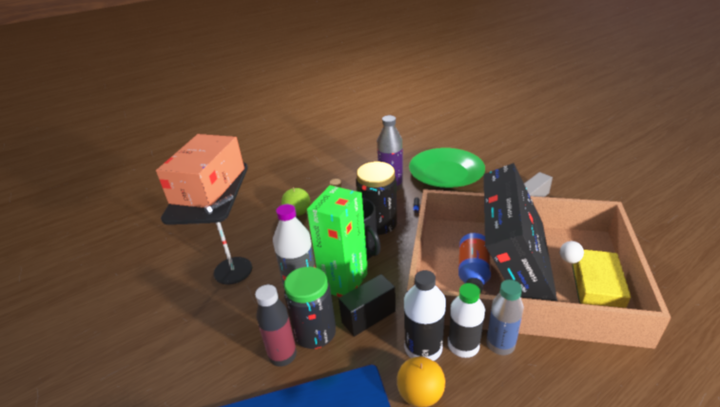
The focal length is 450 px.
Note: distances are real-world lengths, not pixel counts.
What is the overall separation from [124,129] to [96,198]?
40.7 centimetres

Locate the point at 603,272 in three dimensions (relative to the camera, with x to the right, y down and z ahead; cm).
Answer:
(43.3, 12.3, 79.4)

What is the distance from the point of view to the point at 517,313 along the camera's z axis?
0.670m

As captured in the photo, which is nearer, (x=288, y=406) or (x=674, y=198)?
(x=288, y=406)

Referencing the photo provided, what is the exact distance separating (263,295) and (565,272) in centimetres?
56.6

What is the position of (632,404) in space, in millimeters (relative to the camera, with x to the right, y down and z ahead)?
(394, 290, 641)

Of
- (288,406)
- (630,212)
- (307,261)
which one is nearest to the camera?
(288,406)

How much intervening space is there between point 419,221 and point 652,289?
410 mm

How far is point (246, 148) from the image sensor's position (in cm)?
134.6

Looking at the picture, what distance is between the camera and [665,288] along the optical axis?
0.810 metres

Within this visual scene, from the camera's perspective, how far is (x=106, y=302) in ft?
2.882

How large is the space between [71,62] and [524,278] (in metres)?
2.245

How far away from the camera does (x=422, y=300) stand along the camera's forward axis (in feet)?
2.150

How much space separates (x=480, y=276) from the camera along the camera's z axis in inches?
31.66

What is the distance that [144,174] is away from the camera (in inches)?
49.69

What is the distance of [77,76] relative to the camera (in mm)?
1962

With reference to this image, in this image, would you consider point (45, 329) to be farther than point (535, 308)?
Yes
